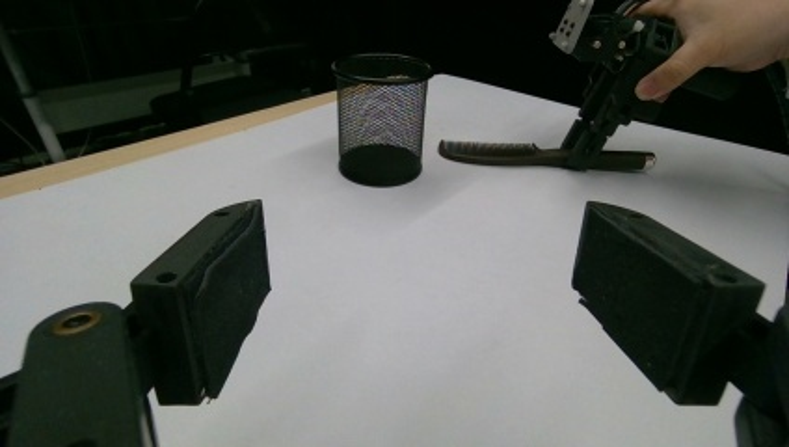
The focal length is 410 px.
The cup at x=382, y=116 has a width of 3.0 in.
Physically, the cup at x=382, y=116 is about 5.0 in in length.
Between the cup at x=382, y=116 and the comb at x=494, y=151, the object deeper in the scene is the comb.
